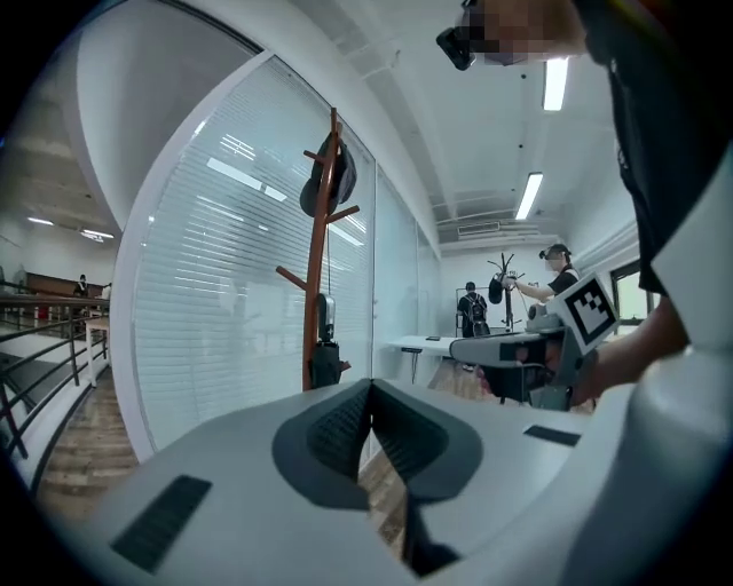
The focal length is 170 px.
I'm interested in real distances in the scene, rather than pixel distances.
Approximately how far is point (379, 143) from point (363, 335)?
1.756 meters

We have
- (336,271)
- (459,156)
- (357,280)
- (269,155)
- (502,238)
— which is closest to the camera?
(269,155)

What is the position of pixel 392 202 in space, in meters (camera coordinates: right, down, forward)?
(0.245, -0.876, 1.538)

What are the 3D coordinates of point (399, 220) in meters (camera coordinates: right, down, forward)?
(0.327, -0.736, 1.654)

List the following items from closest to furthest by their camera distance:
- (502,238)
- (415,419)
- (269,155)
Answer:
(415,419) → (269,155) → (502,238)

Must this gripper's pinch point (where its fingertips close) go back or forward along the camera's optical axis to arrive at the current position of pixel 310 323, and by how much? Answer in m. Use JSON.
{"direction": "forward", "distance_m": 0.262}

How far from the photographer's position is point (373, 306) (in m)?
1.128

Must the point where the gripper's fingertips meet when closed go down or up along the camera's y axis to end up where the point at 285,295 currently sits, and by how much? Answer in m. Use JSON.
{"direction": "up", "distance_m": 0.042}

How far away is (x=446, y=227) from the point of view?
3.732 m

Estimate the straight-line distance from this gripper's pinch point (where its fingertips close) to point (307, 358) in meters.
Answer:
0.300

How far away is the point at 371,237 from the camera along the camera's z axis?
1.154 m

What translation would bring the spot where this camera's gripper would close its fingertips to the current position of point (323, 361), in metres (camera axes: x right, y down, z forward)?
(-0.093, 0.082, 0.213)

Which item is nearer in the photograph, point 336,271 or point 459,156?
point 336,271

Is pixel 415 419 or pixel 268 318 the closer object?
pixel 415 419

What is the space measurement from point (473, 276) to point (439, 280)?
34.97 inches

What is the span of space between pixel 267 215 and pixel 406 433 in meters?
0.700

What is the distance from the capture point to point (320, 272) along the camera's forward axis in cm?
39.7

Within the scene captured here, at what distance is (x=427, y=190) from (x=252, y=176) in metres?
3.305

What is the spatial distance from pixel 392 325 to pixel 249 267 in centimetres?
111.1

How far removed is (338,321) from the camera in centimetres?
83.8

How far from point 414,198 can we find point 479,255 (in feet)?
8.012

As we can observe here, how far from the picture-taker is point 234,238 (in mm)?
447

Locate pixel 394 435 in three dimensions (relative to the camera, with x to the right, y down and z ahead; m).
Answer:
(0.015, 0.076, 0.076)

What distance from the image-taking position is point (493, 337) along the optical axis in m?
0.148

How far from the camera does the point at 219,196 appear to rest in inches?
15.36

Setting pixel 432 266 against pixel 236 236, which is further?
pixel 432 266

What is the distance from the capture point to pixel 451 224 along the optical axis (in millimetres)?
3662
